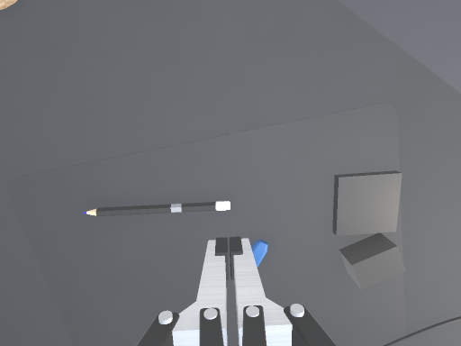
<question>How big a vertical shift, in the end effector's frame, aims the gripper at the spot at pixel x=376, y=59 in centimeters? Digits only. Use signs: + is up.</question>
<answer>11.6</answer>
<question>how far ahead along the gripper direction is the block @ x=372, y=260
Measure in centimeters. Digits only.</question>
<answer>6.6</answer>
<question>Along the gripper's axis, how far is the tile @ x=366, y=203 ahead of the jaws in centimeters? Digits only.</question>
<answer>8.2</answer>
<question>left or right to line up w/ the tile @ x=366, y=203?</question>
<answer>right</answer>
<question>how far left-right is the pencil relative to the hand
Measure in centimeters. Digits only. Use signs: + is right.</question>
<answer>-5.6</answer>
<question>What lateral and vertical jog brings the TCP onto the line toward the spot at pixel x=263, y=277 in centimeters? Digits only. Count right and up as positive.</question>
<answer>[3.5, -8.0]</answer>
<question>Operator question: how far should I jog the arm left/right and up/down to center on the block @ x=372, y=260 in centimeters? Digits only. Use signs: + is right and up.</question>
<answer>[12.4, -4.9]</answer>
